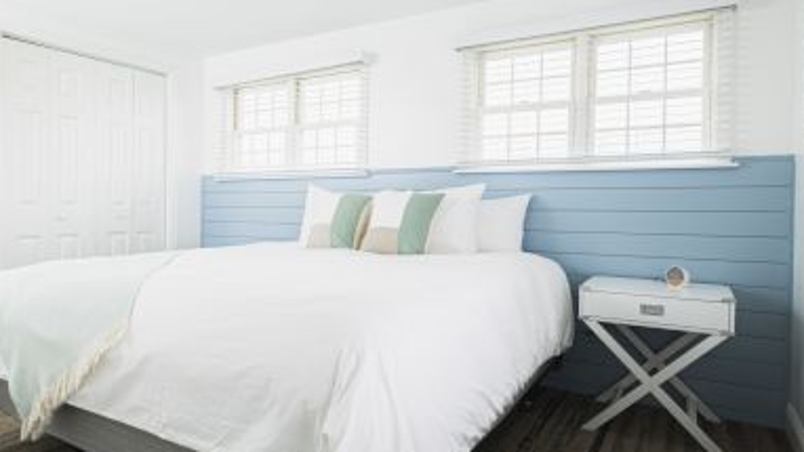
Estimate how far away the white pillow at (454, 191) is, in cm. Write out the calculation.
Endpoints: (431, 192), (486, 185)
Actual size ≈ 31.0 cm
Apparent size = √((486 - 431)² + (192 - 185)²) = 55 px
Focal length ≈ 550 px
Depth = focal length × actual size / apparent size = 550 × 31.0 / 55 = 310.0 cm
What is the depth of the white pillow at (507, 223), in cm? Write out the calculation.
Endpoints: (504, 196), (504, 252)
Actual size ≈ 30.6 cm
Apparent size = 252 - 196 = 56 px
Depth = focal length × actual size / apparent size = 550 × 30.6 / 56 = 300.5 cm
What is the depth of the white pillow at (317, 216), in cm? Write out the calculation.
Endpoints: (324, 188), (310, 247)
Actual size ≈ 39.2 cm
Apparent size = √((324 - 310)² + (247 - 188)²) = 61 px
Depth = focal length × actual size / apparent size = 550 × 39.2 / 61 = 353.4 cm
